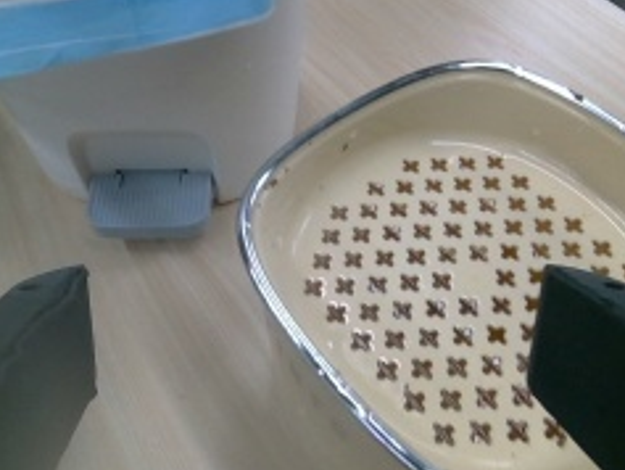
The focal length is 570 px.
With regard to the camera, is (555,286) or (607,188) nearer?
(555,286)

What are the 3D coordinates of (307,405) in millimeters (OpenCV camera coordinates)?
(-2, 59, 198)

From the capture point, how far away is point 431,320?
19.6 centimetres

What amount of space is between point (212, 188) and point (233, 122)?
5.4cm

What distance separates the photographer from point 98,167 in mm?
314

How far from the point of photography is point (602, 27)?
457 millimetres

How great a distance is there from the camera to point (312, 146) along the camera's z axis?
0.207 metres

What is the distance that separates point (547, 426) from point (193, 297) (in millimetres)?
190

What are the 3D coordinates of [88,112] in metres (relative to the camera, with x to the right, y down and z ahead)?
(-0.107, -0.059, 0.267)

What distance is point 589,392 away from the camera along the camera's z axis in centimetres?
8.8

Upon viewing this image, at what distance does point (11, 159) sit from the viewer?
359mm

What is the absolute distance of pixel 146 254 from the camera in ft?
1.057

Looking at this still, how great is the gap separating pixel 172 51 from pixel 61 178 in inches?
5.10

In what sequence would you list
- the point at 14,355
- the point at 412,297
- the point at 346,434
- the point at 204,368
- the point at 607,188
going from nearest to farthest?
the point at 14,355 < the point at 346,434 < the point at 412,297 < the point at 607,188 < the point at 204,368

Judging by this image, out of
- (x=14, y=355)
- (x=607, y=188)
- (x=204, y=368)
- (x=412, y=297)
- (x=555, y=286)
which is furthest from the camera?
(x=204, y=368)

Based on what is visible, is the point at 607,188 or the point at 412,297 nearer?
the point at 412,297

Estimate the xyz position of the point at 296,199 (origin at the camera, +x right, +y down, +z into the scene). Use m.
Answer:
(-0.006, -0.013, 0.208)

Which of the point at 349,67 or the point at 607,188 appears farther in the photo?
the point at 349,67

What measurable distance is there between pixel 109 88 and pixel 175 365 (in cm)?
13.9

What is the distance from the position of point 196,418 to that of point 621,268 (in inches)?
7.57

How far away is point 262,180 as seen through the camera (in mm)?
192

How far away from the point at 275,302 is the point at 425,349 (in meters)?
0.056

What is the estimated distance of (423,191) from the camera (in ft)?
0.744
